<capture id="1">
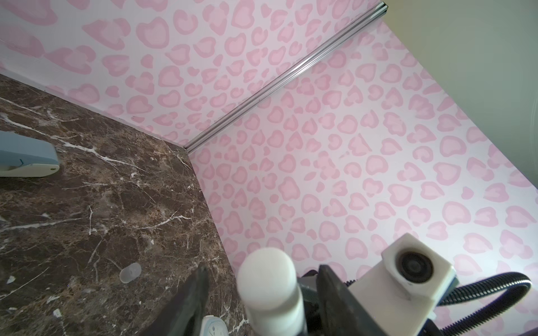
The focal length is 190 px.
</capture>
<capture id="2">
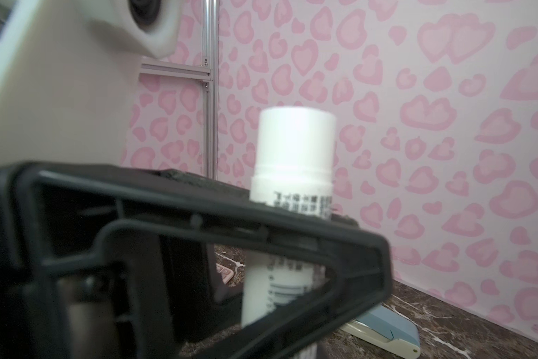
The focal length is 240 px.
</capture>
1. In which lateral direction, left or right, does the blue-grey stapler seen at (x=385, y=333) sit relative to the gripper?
From the hand's current position, the blue-grey stapler seen at (x=385, y=333) is to the right.
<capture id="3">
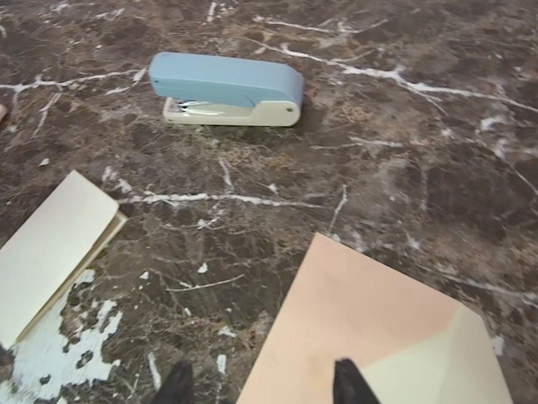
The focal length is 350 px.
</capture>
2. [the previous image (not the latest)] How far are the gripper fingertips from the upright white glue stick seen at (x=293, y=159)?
From the end effector fingertips to the upright white glue stick seen at (x=293, y=159) it is 0.068 m.
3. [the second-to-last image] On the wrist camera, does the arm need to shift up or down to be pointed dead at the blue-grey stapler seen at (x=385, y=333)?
To line up on the blue-grey stapler seen at (x=385, y=333), the camera view shows the gripper should go down.
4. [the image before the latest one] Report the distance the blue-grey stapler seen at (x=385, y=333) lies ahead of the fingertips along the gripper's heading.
In the gripper's forward direction, the gap from the tips to the blue-grey stapler seen at (x=385, y=333) measures 0.202 m.
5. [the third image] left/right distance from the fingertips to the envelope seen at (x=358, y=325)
With respect to the gripper tips, the lateral displacement of the envelope seen at (x=358, y=325) is 0.073 m right.
